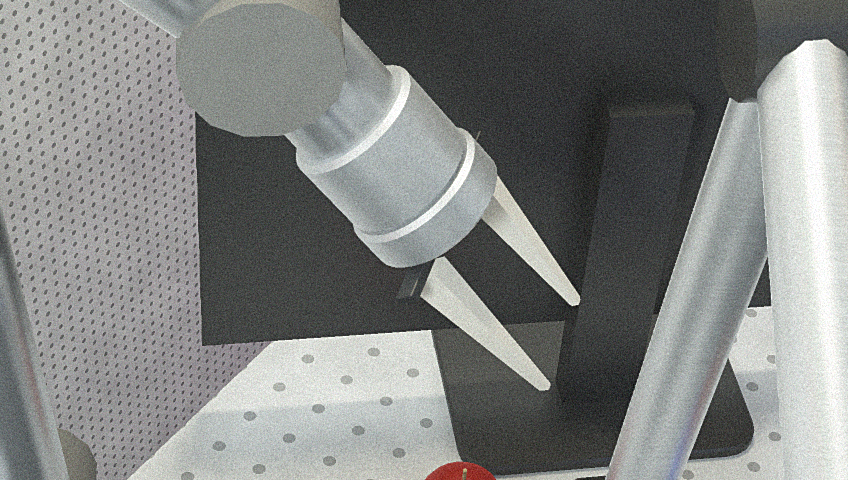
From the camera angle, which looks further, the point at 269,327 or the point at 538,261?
the point at 269,327

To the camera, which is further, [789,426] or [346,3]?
[346,3]

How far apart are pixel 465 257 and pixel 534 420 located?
0.481 ft

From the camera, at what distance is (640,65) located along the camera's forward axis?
115.2cm

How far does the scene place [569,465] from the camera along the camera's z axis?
1.287 metres

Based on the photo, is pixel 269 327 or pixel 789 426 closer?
pixel 789 426

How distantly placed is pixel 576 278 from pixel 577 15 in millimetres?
218

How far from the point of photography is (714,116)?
119.1 centimetres

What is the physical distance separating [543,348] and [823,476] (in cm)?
70.3

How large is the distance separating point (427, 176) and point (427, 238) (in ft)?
0.107

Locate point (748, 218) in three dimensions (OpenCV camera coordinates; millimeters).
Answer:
(154, -10, 861)

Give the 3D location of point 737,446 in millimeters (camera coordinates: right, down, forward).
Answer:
(226, 149, 1307)

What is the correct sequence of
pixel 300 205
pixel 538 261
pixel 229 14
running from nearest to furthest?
pixel 229 14 < pixel 538 261 < pixel 300 205

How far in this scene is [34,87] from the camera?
4.621ft

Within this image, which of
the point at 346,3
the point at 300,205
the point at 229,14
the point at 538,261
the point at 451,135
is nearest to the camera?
the point at 229,14

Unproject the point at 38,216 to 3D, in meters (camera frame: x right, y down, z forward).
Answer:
(-0.317, -0.019, 1.488)

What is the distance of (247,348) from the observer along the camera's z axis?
1.927 metres

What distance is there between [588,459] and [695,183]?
214 mm

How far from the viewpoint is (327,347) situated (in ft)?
4.485

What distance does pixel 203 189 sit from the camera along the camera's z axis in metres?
1.165

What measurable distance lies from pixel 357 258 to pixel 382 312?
5.7cm

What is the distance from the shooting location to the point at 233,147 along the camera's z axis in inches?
45.08

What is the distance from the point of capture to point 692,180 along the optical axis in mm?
1228
